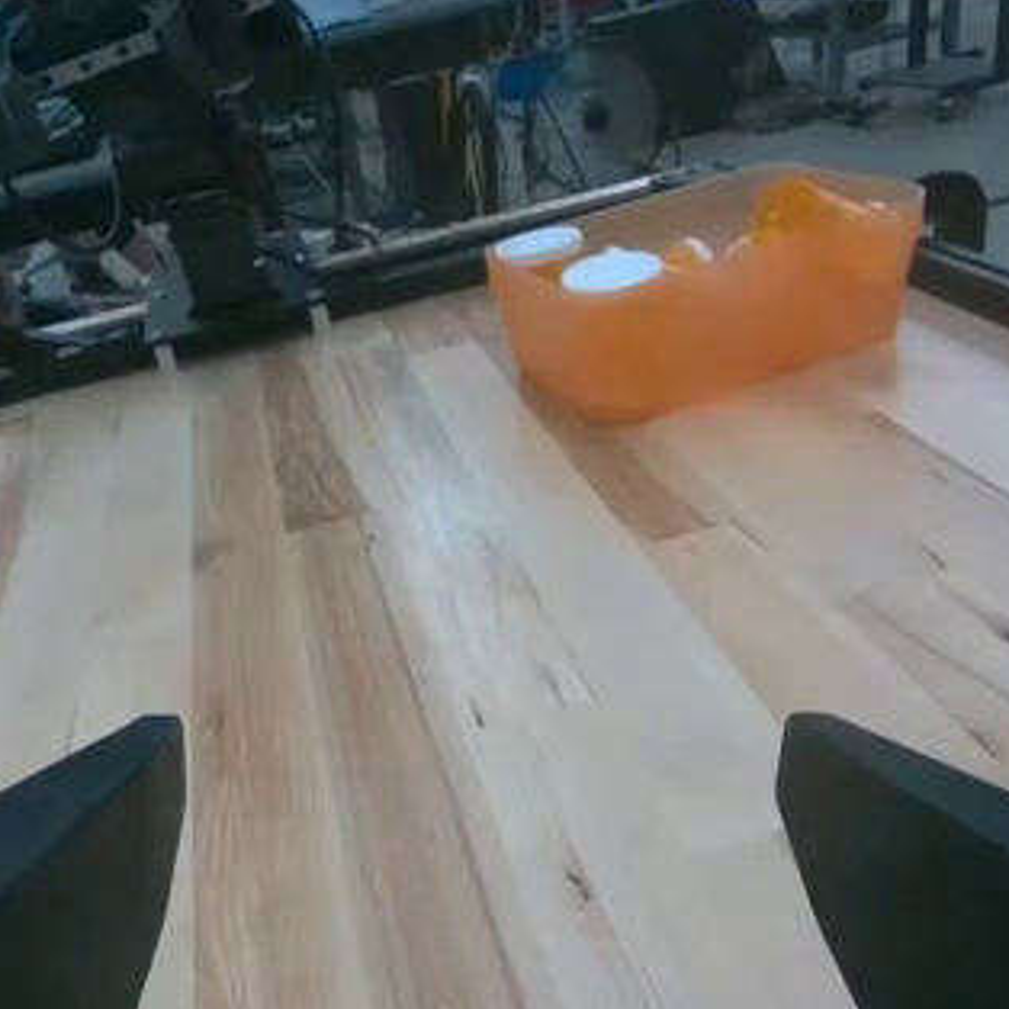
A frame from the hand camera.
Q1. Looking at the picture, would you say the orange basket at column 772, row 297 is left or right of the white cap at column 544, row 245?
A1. right

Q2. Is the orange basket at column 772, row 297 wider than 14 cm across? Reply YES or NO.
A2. YES

